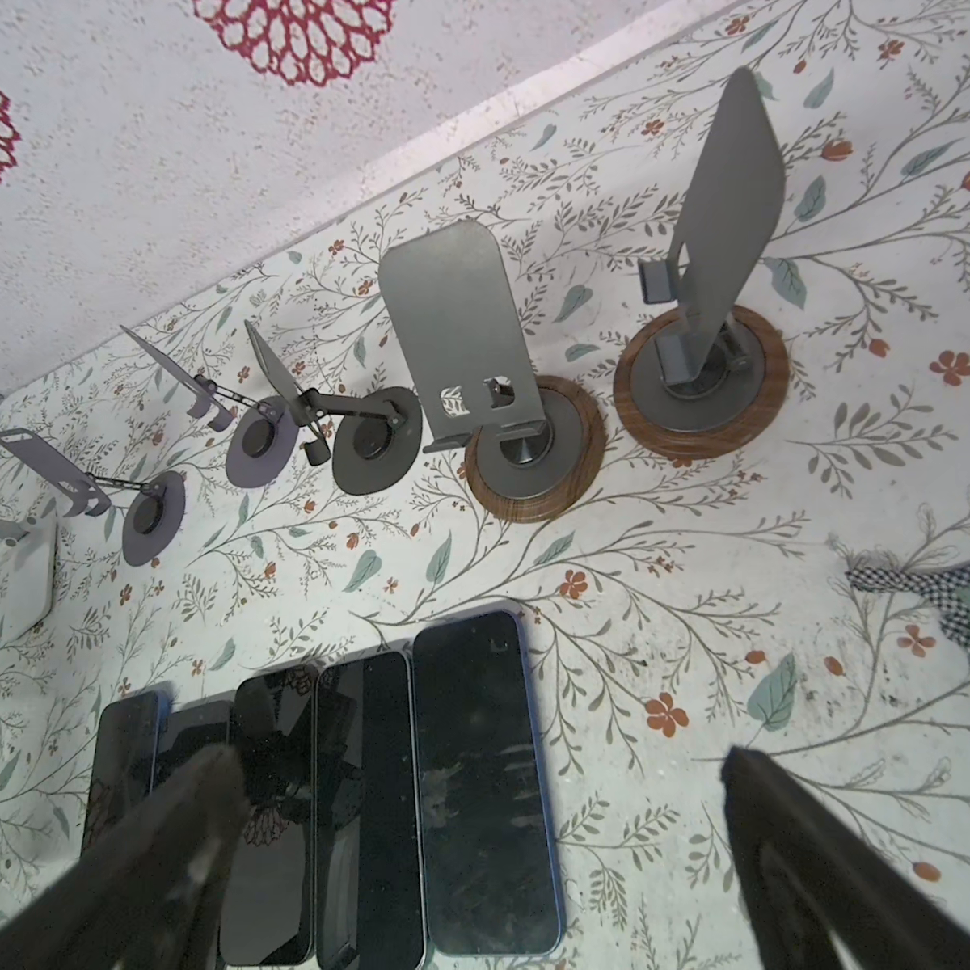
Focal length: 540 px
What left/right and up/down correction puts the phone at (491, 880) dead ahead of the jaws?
Just 3 mm to the right and 197 mm down.

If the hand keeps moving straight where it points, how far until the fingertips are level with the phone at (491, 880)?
Looks like 93 mm.

